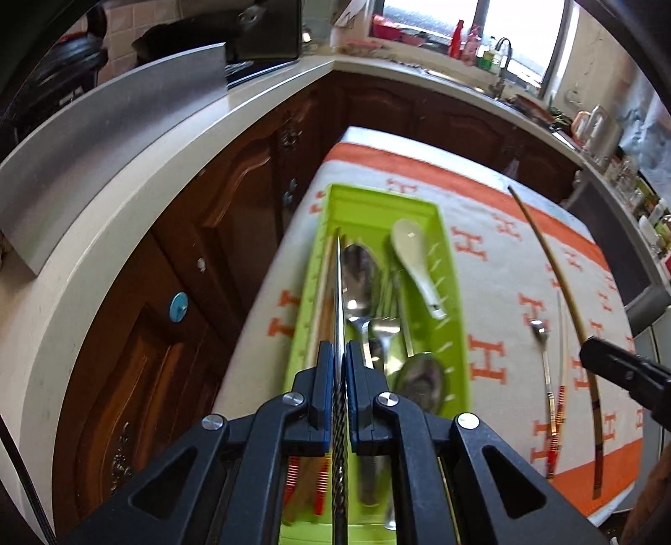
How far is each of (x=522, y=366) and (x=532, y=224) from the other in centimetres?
28.5

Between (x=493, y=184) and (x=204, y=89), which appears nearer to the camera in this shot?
(x=204, y=89)

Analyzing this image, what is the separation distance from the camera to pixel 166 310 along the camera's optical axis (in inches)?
9.79

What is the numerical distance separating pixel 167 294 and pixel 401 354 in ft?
0.825

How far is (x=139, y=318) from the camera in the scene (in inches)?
8.01

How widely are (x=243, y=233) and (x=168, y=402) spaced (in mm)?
307

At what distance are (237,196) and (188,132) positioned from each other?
0.570 feet

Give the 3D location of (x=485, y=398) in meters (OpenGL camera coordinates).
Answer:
(0.134, -0.101, -0.182)

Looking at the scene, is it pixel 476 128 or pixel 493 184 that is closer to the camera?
pixel 493 184

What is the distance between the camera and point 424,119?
0.735 meters

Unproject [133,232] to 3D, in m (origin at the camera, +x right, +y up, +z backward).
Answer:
(-0.156, 0.040, -0.152)

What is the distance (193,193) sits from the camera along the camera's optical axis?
24.9 centimetres

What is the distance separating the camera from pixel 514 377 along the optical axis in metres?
0.194

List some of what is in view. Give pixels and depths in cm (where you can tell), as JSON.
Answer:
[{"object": "grey counter", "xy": [125, 134]}, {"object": "metal chopstick", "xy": [337, 293]}, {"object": "green utensil tray", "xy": [456, 318], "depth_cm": 17.6}, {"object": "white ceramic spoon", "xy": [414, 260], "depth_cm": 24.0}]

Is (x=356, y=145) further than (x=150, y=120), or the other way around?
(x=356, y=145)

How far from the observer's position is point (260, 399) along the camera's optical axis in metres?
0.169

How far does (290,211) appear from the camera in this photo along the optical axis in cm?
69.6

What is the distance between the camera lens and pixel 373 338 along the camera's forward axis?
0.192m
